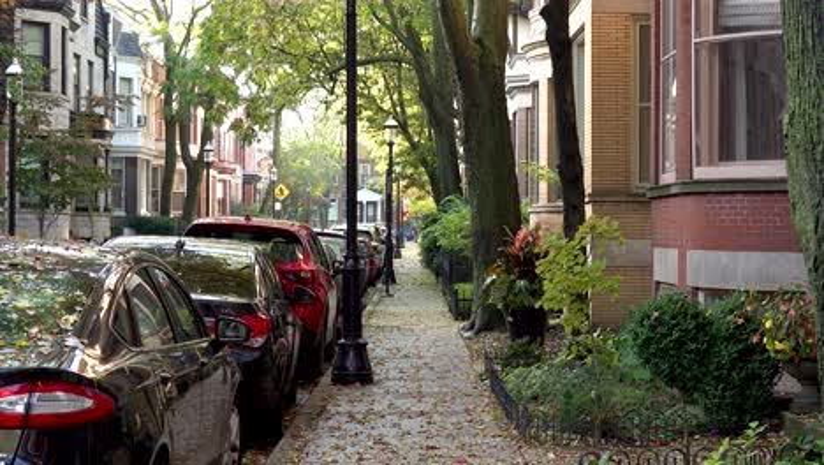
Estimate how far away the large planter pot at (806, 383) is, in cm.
897.7
